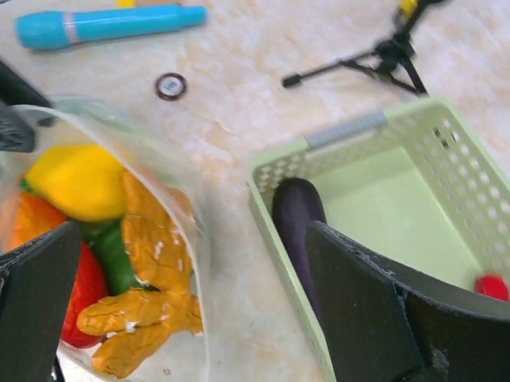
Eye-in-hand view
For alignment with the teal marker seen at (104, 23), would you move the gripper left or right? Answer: left
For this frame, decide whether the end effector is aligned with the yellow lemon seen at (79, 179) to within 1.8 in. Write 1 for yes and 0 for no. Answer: 0
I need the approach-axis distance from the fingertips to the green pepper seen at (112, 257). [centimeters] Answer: 4.1
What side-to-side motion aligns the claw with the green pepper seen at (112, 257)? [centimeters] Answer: 5.6 left
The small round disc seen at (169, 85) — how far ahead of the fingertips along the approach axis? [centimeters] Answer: 29.9
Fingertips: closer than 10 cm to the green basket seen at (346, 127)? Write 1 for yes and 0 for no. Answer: 0
